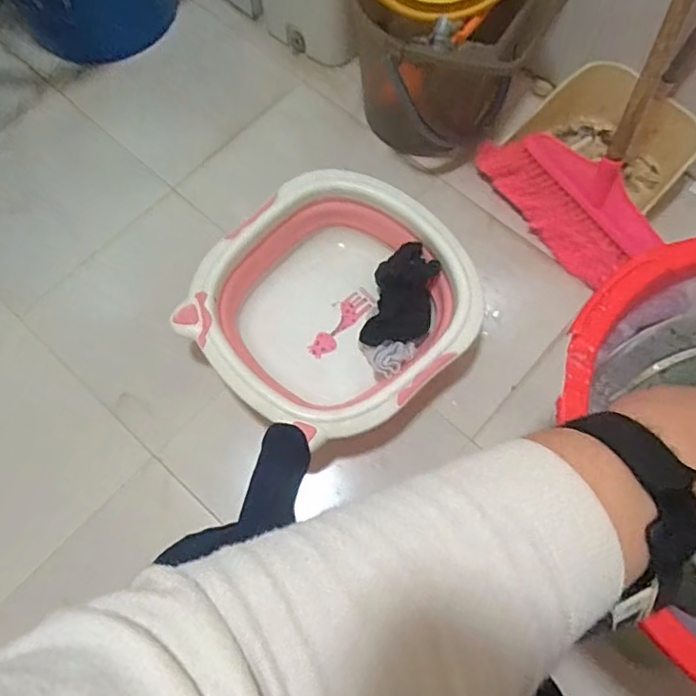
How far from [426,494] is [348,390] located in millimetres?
563

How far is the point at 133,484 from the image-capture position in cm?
72.6

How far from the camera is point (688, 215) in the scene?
84.5cm

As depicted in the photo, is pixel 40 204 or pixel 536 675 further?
pixel 40 204

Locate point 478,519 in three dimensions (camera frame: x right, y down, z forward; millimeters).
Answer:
(48, 63, 206)

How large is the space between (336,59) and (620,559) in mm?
931

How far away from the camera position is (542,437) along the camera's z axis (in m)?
0.245

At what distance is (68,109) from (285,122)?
1.157 feet

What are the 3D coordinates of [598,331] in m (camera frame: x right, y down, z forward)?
(0.187, -0.012, 0.419)

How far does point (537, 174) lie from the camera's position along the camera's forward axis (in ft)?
2.625

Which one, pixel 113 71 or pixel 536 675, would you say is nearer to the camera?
pixel 536 675

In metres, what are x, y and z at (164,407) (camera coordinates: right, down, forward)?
(-0.252, 0.082, 0.770)

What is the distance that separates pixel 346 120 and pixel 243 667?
89.6 cm

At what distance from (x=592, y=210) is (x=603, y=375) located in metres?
0.425

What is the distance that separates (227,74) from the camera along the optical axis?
0.950m

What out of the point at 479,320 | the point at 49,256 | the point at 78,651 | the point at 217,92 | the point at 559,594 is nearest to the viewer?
the point at 78,651

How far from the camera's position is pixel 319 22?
0.896 m

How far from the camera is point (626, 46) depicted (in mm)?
800

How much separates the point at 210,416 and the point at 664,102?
2.534 ft

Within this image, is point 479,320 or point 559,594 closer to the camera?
point 559,594

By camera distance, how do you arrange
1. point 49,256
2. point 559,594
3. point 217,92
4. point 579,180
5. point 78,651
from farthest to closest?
point 217,92 > point 49,256 > point 579,180 > point 559,594 > point 78,651

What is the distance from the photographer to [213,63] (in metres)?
0.953

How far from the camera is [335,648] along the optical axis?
0.572ft
